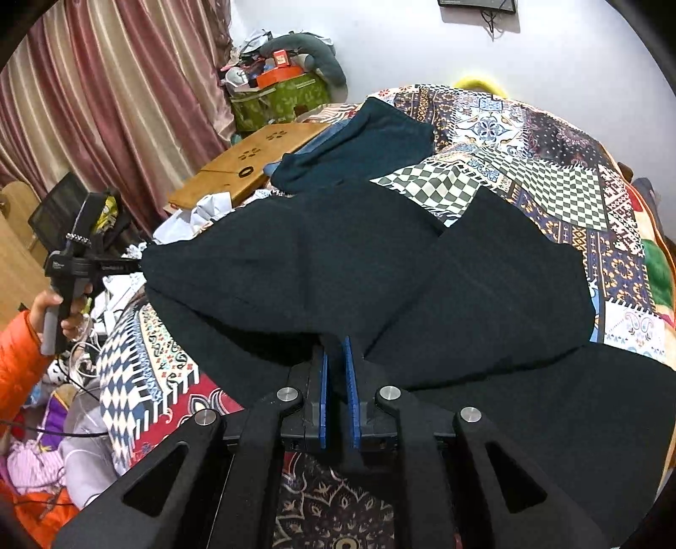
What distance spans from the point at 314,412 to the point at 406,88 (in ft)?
2.733

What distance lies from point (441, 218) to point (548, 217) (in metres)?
0.209

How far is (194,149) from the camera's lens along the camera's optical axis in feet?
4.442

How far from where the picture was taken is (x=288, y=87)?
3.940 feet

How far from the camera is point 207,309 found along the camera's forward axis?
152 mm

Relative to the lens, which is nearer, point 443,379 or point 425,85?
point 443,379

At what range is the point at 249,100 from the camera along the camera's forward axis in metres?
1.328

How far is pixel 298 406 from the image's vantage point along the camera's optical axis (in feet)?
0.246

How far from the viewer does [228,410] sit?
118 millimetres

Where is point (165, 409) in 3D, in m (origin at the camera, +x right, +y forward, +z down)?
(-0.099, 0.119, 0.077)

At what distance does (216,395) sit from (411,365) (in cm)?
10.7

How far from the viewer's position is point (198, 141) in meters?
1.351

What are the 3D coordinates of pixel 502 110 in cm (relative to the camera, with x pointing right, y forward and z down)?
(43.8, 45.8, -43.6)

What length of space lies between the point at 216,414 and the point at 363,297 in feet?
0.376

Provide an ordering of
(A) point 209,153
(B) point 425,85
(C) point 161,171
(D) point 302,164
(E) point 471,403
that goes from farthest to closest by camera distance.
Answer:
(A) point 209,153 > (C) point 161,171 > (B) point 425,85 > (D) point 302,164 > (E) point 471,403

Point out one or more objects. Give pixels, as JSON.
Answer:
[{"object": "patterned bedspread", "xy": [549, 186]}, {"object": "black pants", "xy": [380, 270]}]

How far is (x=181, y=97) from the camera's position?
3.740 feet

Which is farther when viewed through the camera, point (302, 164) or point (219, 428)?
point (302, 164)
